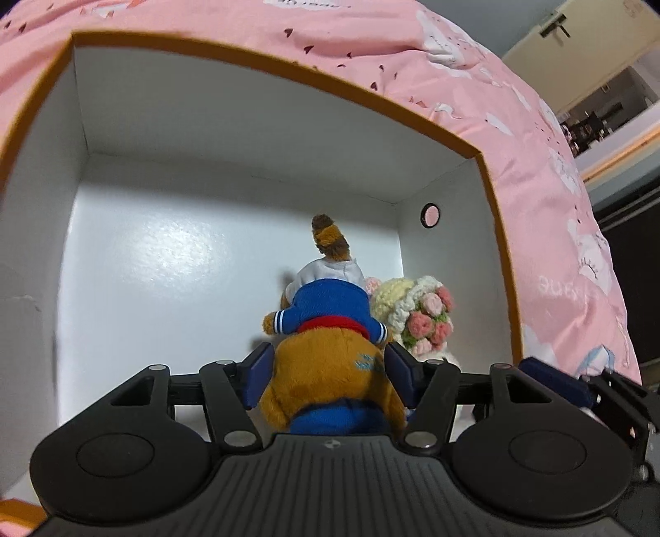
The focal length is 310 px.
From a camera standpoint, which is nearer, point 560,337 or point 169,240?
point 169,240

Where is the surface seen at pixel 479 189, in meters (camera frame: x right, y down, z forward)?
(0.119, -0.069, 0.219)

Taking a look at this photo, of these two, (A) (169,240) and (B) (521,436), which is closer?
(B) (521,436)

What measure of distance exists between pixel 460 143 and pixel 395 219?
0.113 m

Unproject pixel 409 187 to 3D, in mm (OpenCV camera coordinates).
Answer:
(73, -82, 272)

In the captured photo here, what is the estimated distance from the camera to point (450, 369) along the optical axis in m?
0.097

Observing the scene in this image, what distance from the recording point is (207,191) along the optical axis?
21.6 cm

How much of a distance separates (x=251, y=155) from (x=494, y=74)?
101.7cm

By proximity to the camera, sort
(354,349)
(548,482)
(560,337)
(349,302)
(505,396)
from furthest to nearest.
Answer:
(560,337) → (349,302) → (354,349) → (505,396) → (548,482)

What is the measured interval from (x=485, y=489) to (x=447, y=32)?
91.1 centimetres

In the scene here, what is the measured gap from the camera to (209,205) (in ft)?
0.702

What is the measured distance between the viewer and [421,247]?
0.277 m

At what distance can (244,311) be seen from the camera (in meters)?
0.206

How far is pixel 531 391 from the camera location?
2.80 inches

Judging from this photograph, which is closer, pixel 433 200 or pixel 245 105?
pixel 245 105

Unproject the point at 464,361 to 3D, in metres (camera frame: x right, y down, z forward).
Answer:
(0.106, 0.069, 0.222)

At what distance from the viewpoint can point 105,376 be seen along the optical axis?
0.144 metres

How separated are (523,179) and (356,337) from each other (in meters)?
0.301

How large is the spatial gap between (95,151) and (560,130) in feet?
4.907

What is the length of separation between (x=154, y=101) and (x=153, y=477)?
0.191 metres

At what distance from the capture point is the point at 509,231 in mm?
266

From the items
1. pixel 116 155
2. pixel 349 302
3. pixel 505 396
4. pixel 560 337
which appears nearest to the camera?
pixel 505 396

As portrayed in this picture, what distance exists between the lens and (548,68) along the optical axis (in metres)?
1.296
